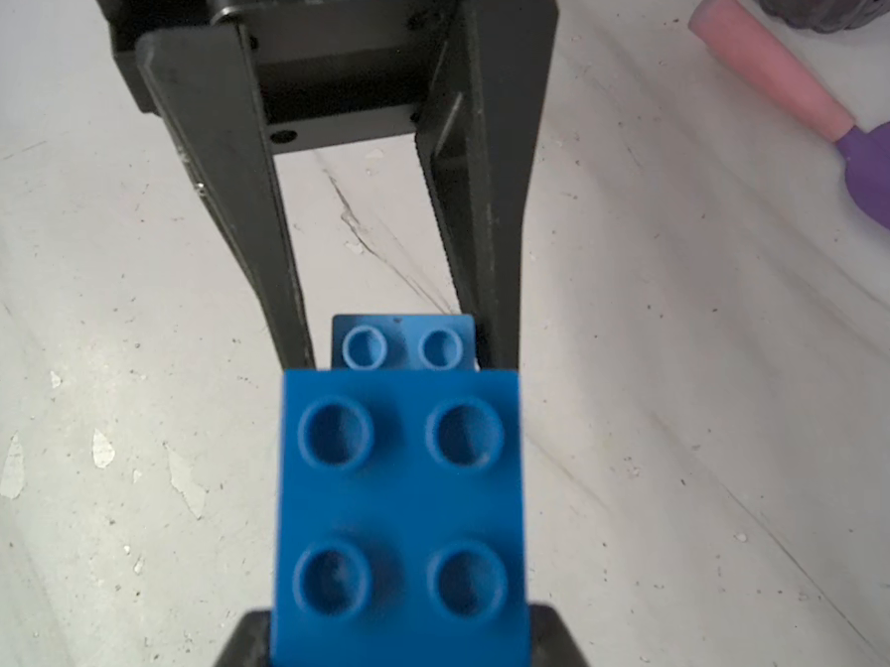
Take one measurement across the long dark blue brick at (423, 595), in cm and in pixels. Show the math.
Physical size ~ 2.9 cm
Opposite edges: (274, 595), (525, 595)
Size in the image = 525 - 274 = 251 px
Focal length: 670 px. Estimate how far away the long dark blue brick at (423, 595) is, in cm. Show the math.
Distance = focal length * physical size / size in the image = 670 * 2.9 / 251 = 7.7 cm
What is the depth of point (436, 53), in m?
0.16
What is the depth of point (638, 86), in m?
0.40
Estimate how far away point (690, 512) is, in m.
0.32
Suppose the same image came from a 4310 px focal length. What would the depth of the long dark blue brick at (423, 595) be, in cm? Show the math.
Distance = focal length * physical size / size in the image = 4310 * 2.9 / 251 = 49.8 cm
